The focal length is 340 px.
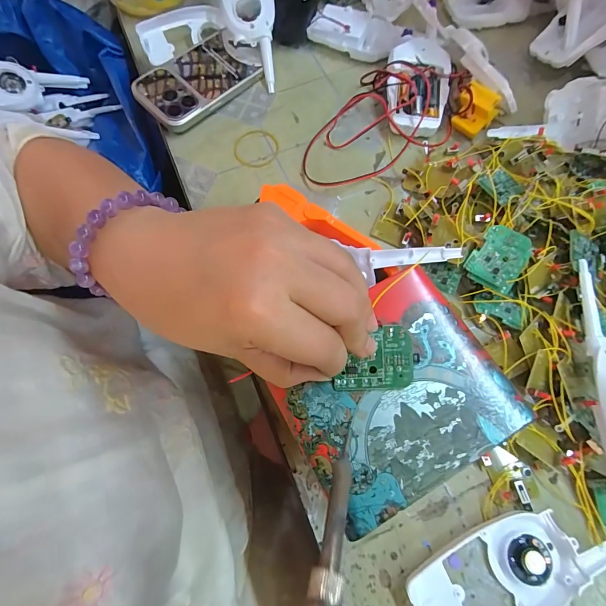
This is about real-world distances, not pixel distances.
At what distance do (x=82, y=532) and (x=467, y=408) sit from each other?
21.0 centimetres

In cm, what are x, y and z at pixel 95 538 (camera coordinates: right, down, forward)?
(-10.8, 12.2, 17.7)

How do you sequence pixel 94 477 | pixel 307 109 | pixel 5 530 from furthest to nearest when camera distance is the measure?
1. pixel 307 109
2. pixel 94 477
3. pixel 5 530

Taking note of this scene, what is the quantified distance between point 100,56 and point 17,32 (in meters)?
0.114

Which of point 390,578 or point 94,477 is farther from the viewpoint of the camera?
point 390,578

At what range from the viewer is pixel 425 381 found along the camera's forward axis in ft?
0.612

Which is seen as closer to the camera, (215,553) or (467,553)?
(467,553)

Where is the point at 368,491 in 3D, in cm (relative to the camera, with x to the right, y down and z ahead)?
(3.2, 9.3, 16.8)

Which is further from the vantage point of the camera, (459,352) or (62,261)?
(62,261)

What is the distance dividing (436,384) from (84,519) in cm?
20.0

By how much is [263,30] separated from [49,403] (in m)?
0.417

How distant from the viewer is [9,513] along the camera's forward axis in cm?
15.7

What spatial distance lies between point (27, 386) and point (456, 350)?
238mm

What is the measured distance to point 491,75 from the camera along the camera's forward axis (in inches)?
12.84

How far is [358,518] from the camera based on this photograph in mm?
164

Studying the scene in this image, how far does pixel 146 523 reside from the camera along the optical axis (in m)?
0.202

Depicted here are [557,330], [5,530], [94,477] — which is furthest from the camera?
[557,330]

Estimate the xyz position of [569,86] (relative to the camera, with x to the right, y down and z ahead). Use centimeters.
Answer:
(25.8, -20.9, 32.9)

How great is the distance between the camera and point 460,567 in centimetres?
23.3

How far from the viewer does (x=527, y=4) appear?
399mm

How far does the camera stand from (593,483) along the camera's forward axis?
23.8cm

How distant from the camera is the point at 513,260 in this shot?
269 millimetres
